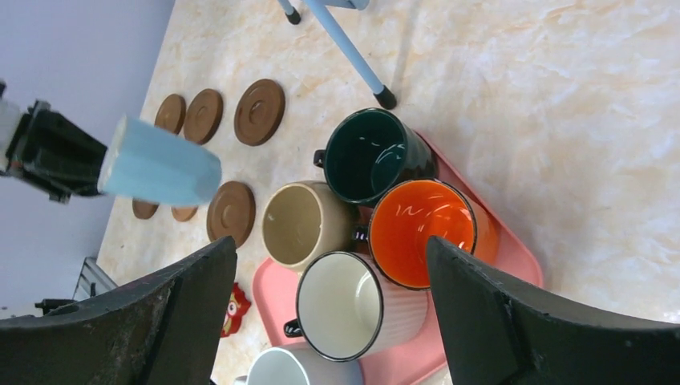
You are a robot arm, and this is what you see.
What is the distance between the white mug @ (286, 365) and the light blue cup @ (159, 168), measured point to point (mm)?
Answer: 236
What is the distance between the pink tray @ (395, 366) and the beige cup @ (310, 220), measured point to point (mm)?
Answer: 173
What is the depth value of the beige cup @ (310, 220) (mm)?
Answer: 382
Width of the light blue cup @ (159, 168) greater than 33 millimeters?
Answer: yes
The pink tray @ (395, 366) is how far from the camera (mm)?
Answer: 345
Tell me the distance from the viewpoint to the light blue cup @ (159, 168). Measure in mm.
Answer: 357
